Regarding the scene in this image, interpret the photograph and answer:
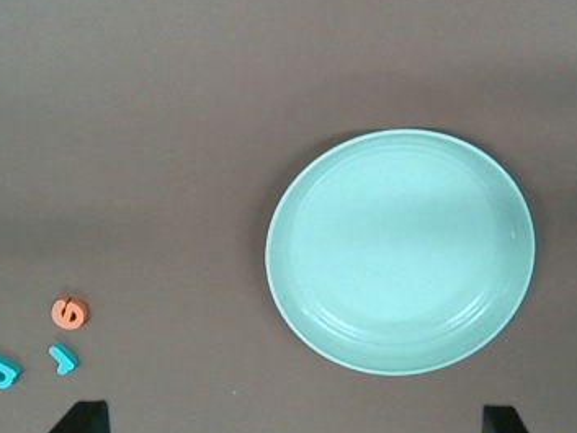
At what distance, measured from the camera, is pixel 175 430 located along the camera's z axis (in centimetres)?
56.3

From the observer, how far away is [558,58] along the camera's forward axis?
16.82 inches

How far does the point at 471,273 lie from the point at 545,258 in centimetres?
6.0

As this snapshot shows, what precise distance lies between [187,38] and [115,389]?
0.300 m

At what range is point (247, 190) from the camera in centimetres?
48.0

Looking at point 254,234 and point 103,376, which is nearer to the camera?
point 254,234

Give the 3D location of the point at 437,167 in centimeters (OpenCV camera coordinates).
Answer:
(10.9, -3.6, 45.6)

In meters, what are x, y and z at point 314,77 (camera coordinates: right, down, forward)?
(0.019, -0.099, 0.447)

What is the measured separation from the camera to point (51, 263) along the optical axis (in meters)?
0.514

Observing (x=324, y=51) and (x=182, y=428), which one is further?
(x=182, y=428)

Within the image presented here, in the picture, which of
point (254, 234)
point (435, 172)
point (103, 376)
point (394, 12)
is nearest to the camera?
point (394, 12)

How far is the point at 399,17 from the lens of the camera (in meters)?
0.427

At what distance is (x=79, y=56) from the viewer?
455mm

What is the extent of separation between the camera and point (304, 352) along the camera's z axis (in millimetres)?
526

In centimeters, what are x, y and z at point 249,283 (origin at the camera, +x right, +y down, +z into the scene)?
(-3.0, 5.2, 50.7)

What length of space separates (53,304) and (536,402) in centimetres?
40.7

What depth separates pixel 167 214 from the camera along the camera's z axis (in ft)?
1.614

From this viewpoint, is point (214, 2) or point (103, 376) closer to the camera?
point (214, 2)

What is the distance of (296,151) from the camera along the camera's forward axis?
0.466 metres

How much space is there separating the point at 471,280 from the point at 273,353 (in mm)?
172

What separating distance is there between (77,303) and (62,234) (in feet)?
0.191

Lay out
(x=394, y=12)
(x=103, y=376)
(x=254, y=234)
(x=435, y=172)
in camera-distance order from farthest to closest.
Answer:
(x=103, y=376), (x=254, y=234), (x=435, y=172), (x=394, y=12)

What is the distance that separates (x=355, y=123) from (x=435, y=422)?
0.270 metres
